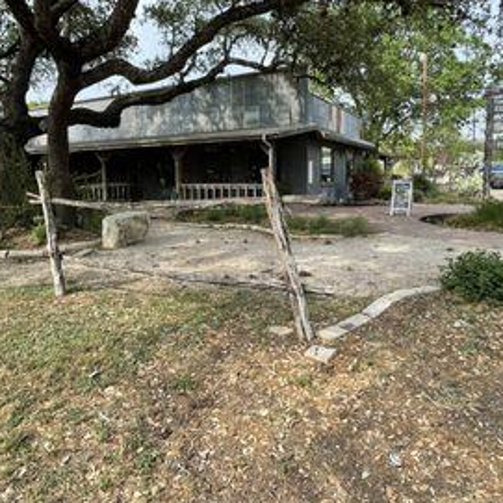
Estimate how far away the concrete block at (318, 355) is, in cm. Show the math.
Edges: (305, 350), (334, 357)
Physical span ≈ 23.1 cm
Span in pixels = sqrt((334 - 305)^2 + (357 - 350)^2) = 30 px
Focal length ≈ 440 px
Depth = focal length * physical span / span in pixels = 440 * 23.1 / 30 = 338.8 cm
